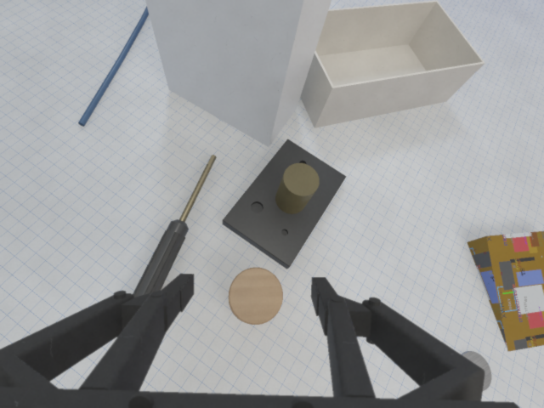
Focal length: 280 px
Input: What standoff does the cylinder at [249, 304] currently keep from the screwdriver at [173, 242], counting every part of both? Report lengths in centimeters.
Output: 4.3 centimetres
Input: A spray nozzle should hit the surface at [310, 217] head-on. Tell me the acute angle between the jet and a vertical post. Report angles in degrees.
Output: 0 degrees
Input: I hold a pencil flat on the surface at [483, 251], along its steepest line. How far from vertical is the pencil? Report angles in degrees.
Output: 0 degrees
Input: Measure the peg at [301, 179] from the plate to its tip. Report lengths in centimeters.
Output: 3.6 centimetres
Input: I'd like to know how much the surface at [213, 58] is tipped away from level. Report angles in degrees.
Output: 90 degrees
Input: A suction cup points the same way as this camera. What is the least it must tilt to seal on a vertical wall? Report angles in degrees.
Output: 66 degrees
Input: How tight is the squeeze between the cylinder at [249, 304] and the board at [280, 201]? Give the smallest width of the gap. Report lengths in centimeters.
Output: 1.4 centimetres
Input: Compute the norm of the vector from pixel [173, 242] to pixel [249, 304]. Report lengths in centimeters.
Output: 6.8 centimetres
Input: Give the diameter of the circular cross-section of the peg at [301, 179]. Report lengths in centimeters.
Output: 2.5 centimetres
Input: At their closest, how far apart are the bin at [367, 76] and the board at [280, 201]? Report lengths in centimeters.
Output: 3.4 centimetres
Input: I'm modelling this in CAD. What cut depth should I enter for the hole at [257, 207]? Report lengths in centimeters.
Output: 0.4 centimetres
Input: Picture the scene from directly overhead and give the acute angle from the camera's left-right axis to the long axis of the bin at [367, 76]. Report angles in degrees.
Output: 19 degrees
